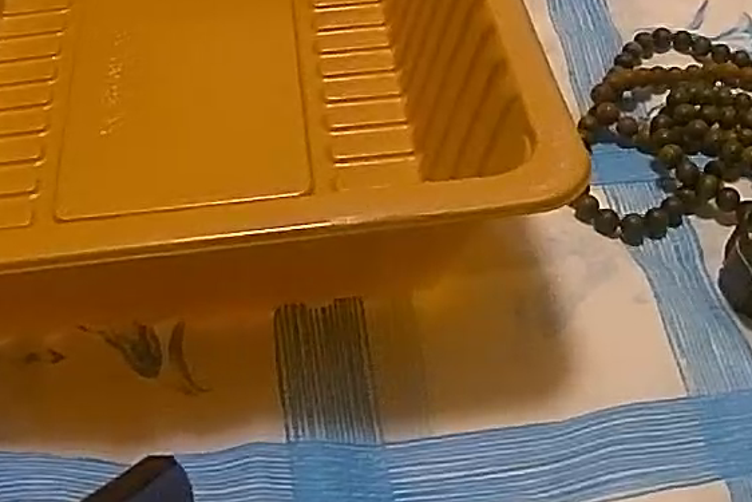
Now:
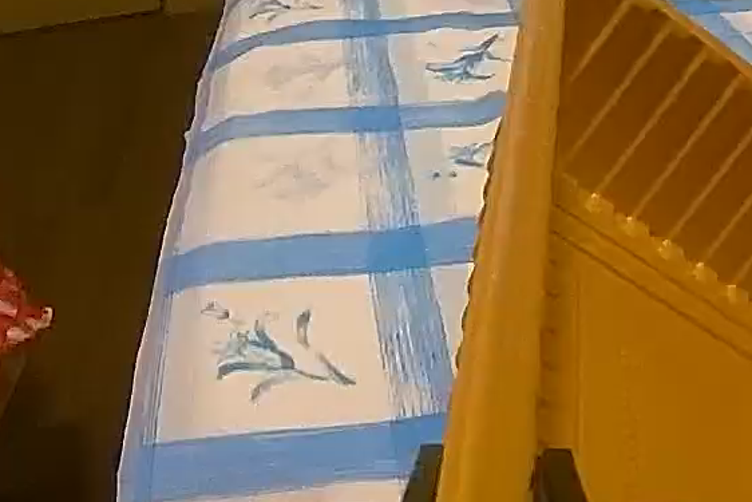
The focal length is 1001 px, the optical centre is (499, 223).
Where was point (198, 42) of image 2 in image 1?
out of view
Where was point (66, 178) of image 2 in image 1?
out of view
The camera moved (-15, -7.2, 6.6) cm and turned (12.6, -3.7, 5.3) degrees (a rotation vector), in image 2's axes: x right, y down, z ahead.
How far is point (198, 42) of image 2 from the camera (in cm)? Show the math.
In image 1: out of view, so can't triangulate
Estimated depth: about 179.1 cm
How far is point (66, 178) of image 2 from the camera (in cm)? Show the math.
In image 1: out of view, so can't triangulate
Estimated depth: about 141.3 cm
